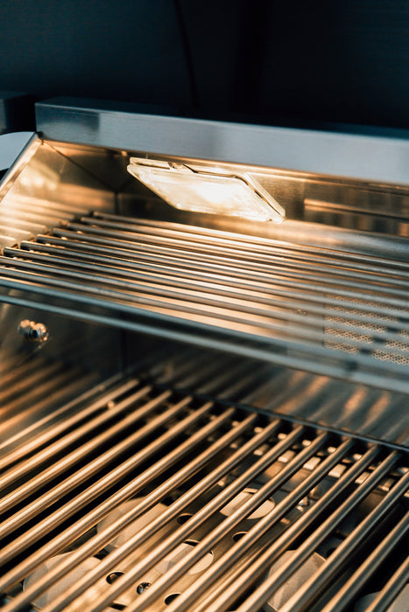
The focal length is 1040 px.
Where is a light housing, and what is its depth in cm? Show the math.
Location: (207, 189)
Edges: (128, 168), (284, 212)
Apparent span = √((284 - 128)² + (212 - 168)²) = 162 px
Real span ≈ 13.0 cm
Depth = focal length · real span / apparent span = 1040 · 13.0 / 162 = 83.5 cm
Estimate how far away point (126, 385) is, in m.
1.004
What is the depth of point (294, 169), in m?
0.744
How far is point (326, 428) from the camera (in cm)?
90.7
